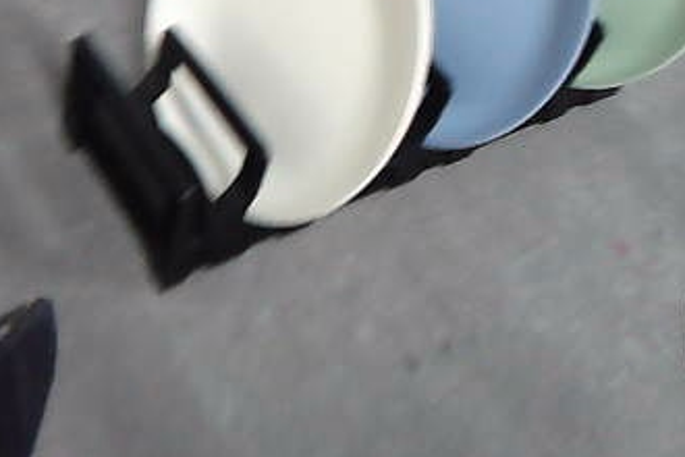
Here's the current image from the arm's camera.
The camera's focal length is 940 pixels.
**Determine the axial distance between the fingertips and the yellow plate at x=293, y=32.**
The yellow plate at x=293, y=32: 41.1 centimetres.

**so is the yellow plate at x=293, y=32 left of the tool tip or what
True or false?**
true

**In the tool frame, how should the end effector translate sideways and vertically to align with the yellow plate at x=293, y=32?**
Move the gripper 4.6 centimetres to the left and 6.2 centimetres down.

